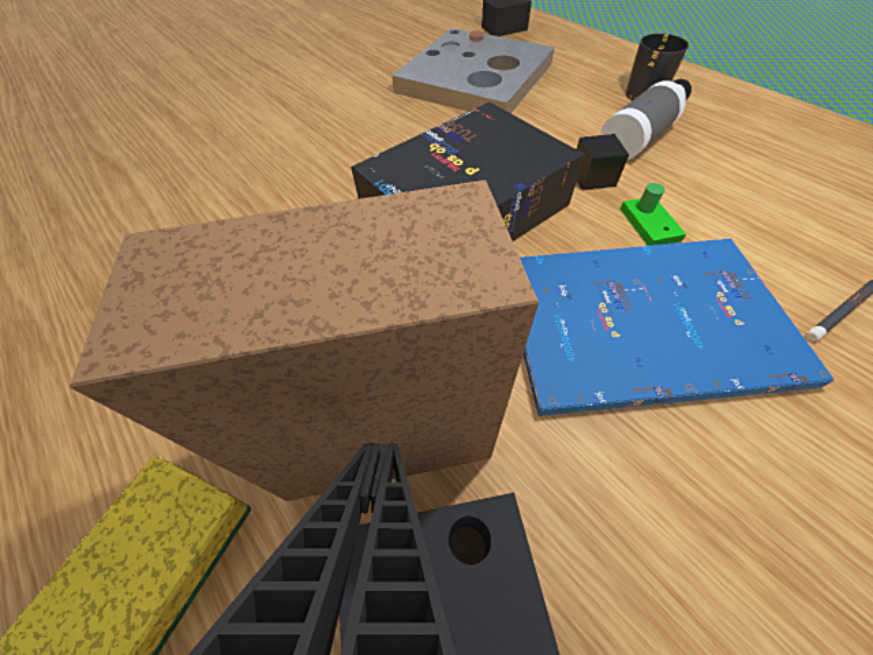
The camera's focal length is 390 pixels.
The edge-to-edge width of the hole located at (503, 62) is 4.9 cm.
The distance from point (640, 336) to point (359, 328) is 27.3 cm.
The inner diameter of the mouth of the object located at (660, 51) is 5.5 cm.
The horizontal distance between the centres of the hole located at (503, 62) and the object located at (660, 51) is 20.6 cm.
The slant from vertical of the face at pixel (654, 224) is 90°.
